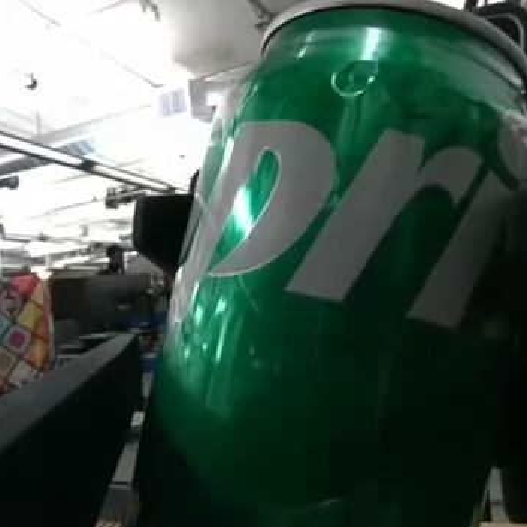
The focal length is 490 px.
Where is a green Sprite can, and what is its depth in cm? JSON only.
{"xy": [323, 418], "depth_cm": 7.2}
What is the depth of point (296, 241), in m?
0.076
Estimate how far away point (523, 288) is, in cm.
7.5
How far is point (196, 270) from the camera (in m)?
0.087
